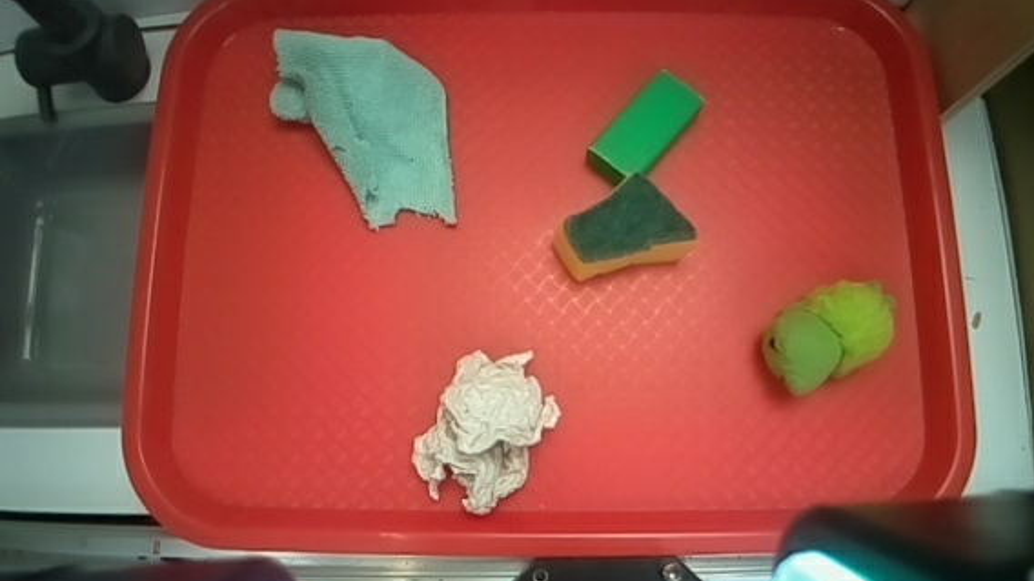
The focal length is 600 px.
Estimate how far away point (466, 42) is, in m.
0.32
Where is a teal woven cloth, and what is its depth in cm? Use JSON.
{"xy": [374, 119], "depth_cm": 30.5}
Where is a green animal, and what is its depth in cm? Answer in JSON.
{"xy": [831, 334], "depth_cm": 28.2}
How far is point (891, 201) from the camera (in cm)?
32.1
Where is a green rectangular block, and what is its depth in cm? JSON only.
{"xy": [648, 122], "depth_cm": 30.7}
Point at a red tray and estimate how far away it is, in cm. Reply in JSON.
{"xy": [202, 254], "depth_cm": 30.0}
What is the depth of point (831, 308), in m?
0.28
